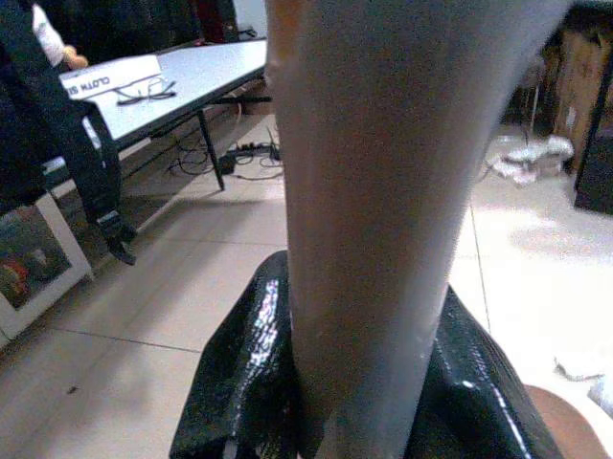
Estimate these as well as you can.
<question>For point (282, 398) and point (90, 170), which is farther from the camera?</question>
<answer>Point (90, 170)</answer>
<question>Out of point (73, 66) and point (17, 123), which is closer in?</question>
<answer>Point (17, 123)</answer>
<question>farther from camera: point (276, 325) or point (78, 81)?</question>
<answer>Point (78, 81)</answer>
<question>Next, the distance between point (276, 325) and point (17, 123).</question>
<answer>45.2 centimetres</answer>
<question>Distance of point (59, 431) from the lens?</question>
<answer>84.0 centimetres</answer>
